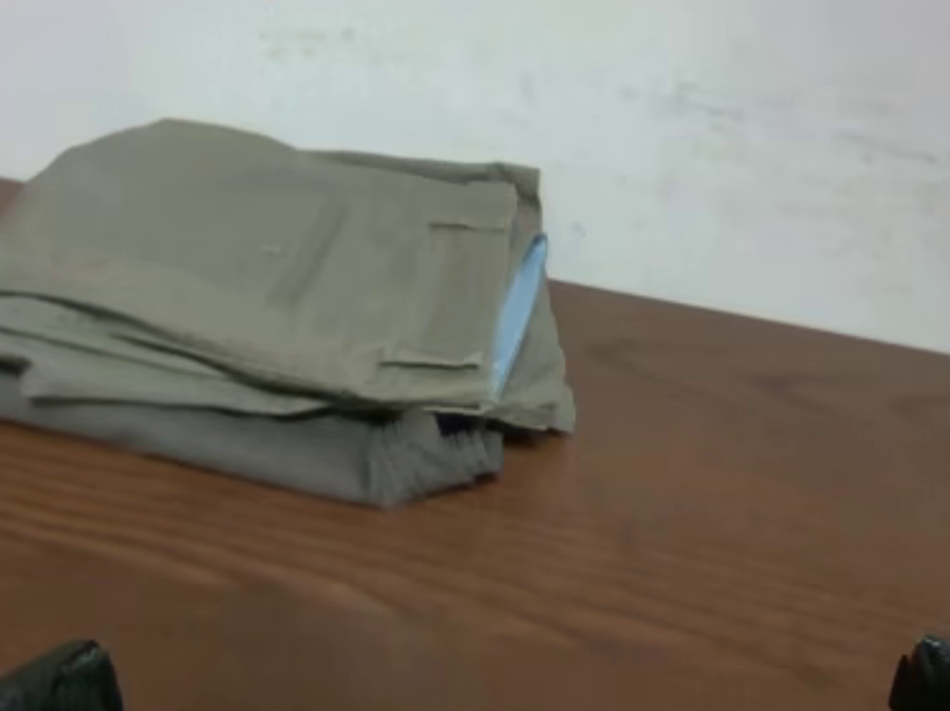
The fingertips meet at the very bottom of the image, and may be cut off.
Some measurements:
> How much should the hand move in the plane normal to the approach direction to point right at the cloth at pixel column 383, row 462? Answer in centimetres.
left: 5.7, down: 12.0
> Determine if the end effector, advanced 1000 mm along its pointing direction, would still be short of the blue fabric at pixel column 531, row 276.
no
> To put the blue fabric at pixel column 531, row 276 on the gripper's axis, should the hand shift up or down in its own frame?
down
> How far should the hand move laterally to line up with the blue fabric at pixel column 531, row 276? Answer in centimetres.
right: 1.2
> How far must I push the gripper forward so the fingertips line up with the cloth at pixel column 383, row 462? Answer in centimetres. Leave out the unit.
24.9
